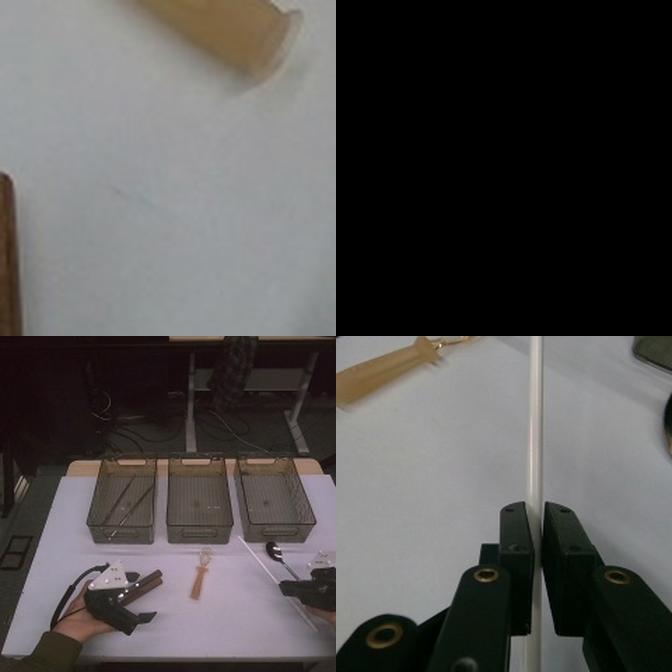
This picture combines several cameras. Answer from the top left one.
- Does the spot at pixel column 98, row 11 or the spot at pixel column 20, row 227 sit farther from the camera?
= spot at pixel column 98, row 11
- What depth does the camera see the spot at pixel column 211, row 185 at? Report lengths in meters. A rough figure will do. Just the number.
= 0.17
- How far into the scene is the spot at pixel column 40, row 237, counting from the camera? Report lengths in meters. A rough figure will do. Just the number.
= 0.15
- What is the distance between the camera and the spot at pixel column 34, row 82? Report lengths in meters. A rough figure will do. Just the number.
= 0.18
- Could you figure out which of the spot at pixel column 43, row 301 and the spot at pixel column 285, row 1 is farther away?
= spot at pixel column 285, row 1
